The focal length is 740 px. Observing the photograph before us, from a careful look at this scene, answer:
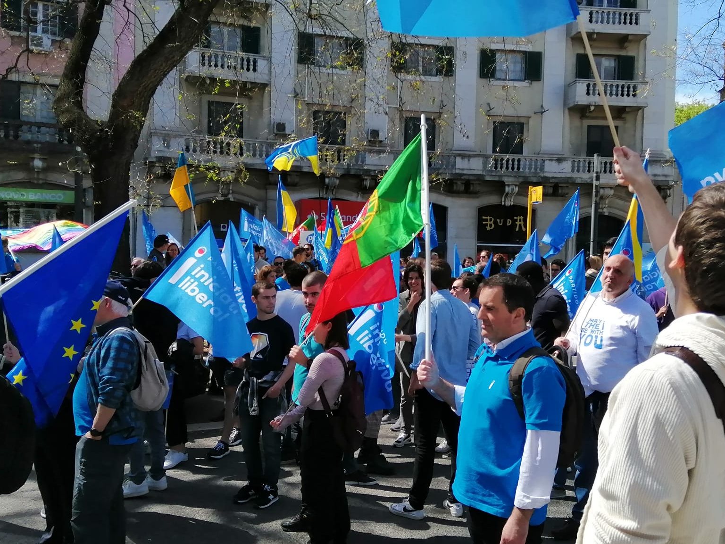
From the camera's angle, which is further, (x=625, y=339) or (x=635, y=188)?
(x=625, y=339)

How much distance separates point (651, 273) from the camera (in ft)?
26.4

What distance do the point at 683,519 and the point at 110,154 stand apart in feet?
26.2

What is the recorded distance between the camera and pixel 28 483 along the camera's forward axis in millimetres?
5940

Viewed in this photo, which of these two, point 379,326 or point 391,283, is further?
point 379,326

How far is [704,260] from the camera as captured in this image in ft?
4.76

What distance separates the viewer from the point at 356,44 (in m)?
9.52

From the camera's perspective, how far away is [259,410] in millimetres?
5323

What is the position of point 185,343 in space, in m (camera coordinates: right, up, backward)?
(-1.58, -0.64, -6.61)

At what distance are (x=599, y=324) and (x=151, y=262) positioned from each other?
13.2ft

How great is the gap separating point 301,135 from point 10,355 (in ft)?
66.3

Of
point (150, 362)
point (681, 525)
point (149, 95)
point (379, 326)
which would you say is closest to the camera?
point (681, 525)

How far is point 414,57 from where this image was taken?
1745cm

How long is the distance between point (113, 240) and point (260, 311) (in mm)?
1750

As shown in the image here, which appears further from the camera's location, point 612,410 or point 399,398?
point 399,398

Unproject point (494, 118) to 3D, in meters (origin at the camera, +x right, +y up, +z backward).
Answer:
(4.76, 5.54, -26.45)

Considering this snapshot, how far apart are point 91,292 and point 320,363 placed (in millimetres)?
1359

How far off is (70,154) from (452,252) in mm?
12933

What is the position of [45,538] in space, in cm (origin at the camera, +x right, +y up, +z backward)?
(-192, -161, -454)

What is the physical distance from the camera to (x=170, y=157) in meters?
23.0

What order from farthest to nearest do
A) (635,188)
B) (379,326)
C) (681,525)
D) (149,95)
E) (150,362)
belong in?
(149,95) > (379,326) > (150,362) > (635,188) > (681,525)

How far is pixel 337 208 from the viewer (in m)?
13.5

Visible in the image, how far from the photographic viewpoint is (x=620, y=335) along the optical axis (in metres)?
4.65
